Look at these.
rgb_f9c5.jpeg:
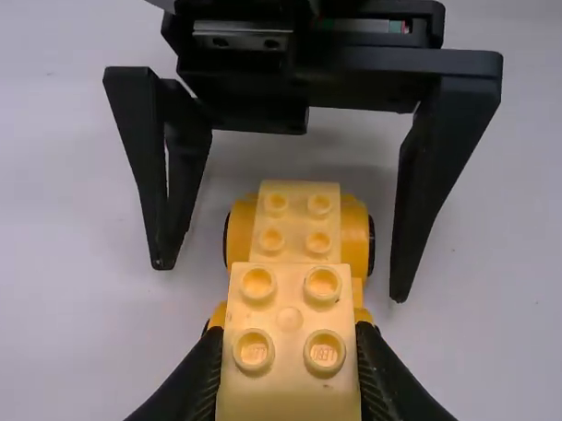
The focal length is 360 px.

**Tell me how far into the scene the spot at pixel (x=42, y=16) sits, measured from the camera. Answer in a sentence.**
The spot at pixel (x=42, y=16) appears at a camera distance of 32.4 centimetres.

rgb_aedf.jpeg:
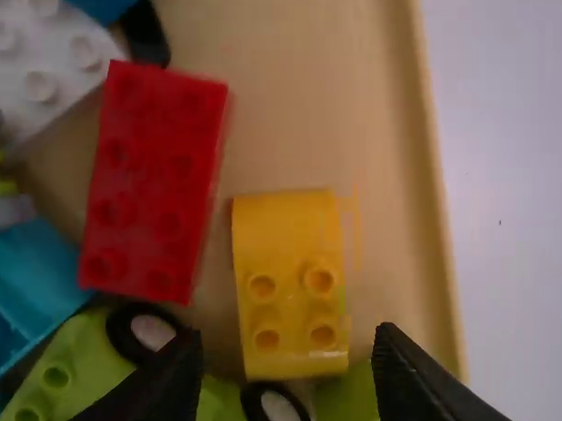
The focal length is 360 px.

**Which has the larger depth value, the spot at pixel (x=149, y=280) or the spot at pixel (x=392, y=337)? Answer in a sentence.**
Given the spot at pixel (x=149, y=280) and the spot at pixel (x=392, y=337), the farther one from the lens is the spot at pixel (x=149, y=280).

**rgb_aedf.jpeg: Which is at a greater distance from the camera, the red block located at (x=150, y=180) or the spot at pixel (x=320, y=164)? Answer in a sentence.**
Of the red block located at (x=150, y=180) and the spot at pixel (x=320, y=164), the more remote from the camera is the spot at pixel (x=320, y=164).

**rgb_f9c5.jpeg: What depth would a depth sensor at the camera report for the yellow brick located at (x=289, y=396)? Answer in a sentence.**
Relative to the camera, the yellow brick located at (x=289, y=396) sits at a depth of 8.0 centimetres.

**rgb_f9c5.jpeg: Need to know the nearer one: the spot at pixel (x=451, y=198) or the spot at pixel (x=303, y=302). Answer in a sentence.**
The nearer to the camera, of the spot at pixel (x=451, y=198) and the spot at pixel (x=303, y=302), is the spot at pixel (x=303, y=302).

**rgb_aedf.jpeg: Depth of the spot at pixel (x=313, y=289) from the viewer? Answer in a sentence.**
The depth of the spot at pixel (x=313, y=289) is 10.5 centimetres.

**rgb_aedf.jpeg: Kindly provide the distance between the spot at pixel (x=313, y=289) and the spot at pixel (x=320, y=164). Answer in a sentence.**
The vector from the spot at pixel (x=313, y=289) to the spot at pixel (x=320, y=164) has a length of 4.2 centimetres.

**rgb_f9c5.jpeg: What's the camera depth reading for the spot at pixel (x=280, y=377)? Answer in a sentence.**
Judging by eye, the spot at pixel (x=280, y=377) is 8.2 centimetres from the camera.

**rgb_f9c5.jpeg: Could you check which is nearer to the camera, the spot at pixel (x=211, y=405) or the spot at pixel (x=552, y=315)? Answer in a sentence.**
Of the spot at pixel (x=211, y=405) and the spot at pixel (x=552, y=315), the shallower in depth is the spot at pixel (x=211, y=405).

